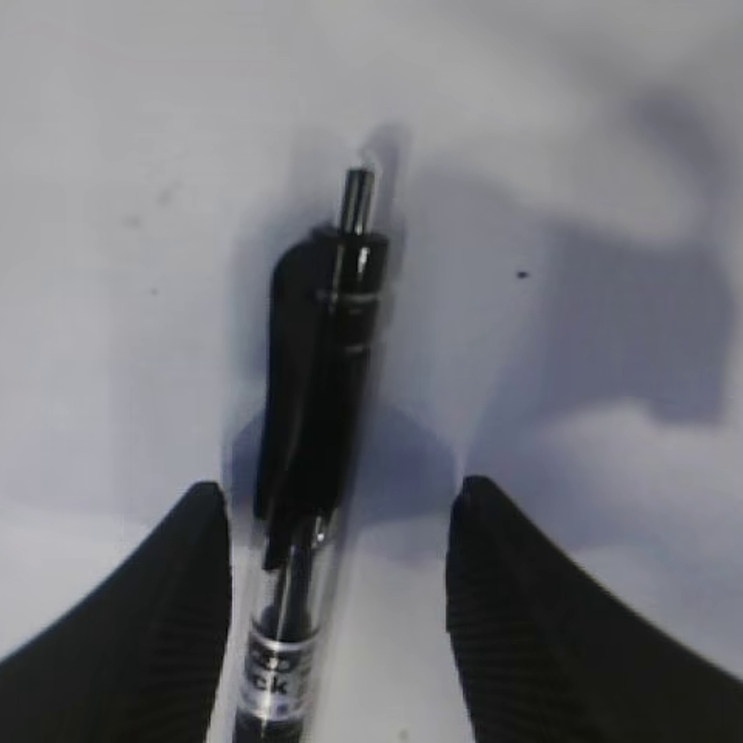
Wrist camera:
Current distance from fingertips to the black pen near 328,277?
Around 3.8 centimeters.
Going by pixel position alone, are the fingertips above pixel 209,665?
Yes.
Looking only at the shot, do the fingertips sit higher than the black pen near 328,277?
No.
